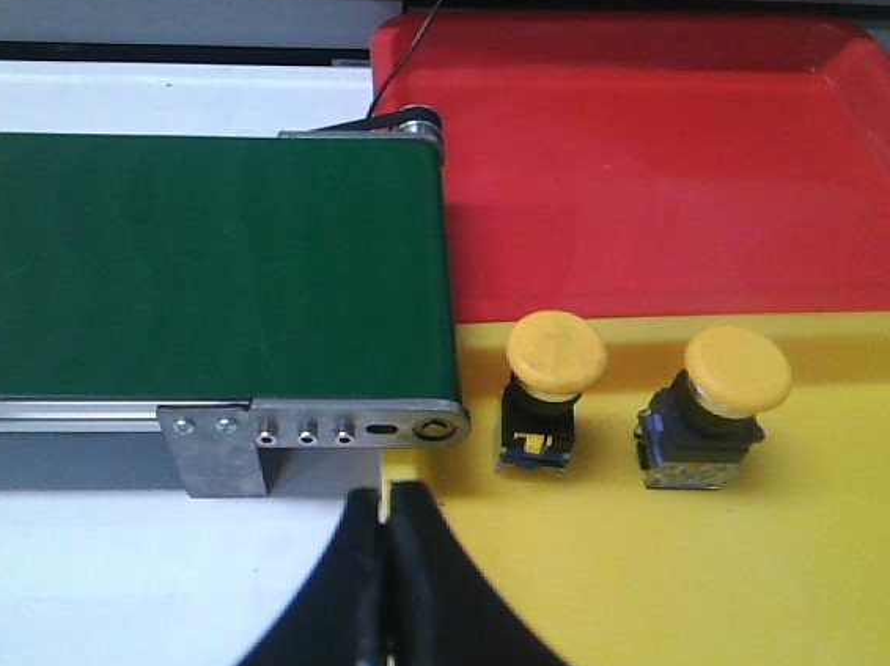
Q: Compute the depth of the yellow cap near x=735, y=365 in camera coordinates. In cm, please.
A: 28.5 centimetres
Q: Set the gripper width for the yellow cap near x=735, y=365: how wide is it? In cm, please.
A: 3.6 centimetres
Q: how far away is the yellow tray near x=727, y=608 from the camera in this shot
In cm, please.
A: 30.4 centimetres
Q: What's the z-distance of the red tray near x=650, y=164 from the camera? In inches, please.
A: 18.4 inches
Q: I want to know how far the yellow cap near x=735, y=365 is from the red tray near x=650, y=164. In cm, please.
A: 21.8 centimetres
